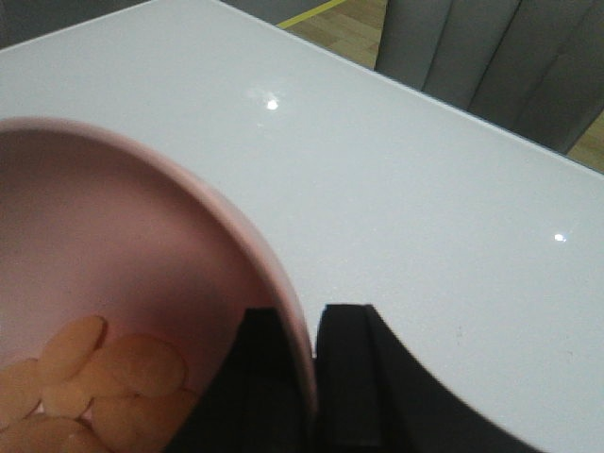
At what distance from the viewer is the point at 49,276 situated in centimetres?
15.8

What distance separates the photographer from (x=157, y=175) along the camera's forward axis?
13.3 centimetres

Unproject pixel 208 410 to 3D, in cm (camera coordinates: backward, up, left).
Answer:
(-8.2, -3.4, 1.7)

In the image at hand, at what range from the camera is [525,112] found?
3.063 ft

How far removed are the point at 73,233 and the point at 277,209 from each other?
0.964 ft

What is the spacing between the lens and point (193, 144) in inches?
19.55

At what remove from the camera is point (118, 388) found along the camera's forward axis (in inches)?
6.05

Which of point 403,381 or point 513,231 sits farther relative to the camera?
point 513,231

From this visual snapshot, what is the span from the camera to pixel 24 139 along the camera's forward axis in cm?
12.4

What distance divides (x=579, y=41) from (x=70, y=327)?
0.939 metres

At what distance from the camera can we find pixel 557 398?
1.113ft

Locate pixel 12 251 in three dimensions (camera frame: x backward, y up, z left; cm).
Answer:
(-15.2, -1.1, 9.6)

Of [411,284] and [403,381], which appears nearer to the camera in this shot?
[403,381]

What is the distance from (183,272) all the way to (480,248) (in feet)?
1.142

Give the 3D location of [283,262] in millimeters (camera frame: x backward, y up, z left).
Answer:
(-399, -40, 19)

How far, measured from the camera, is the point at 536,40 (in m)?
0.889

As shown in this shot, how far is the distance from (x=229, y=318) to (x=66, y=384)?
59mm

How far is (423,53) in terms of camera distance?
98.0 centimetres

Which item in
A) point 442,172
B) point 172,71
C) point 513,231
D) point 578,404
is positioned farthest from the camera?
point 172,71

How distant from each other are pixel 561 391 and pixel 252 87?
45.7cm

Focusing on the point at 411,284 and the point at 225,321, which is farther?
the point at 411,284

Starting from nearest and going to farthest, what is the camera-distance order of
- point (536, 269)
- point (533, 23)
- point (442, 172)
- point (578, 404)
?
point (578, 404) → point (536, 269) → point (442, 172) → point (533, 23)

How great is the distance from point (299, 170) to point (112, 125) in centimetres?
21.1
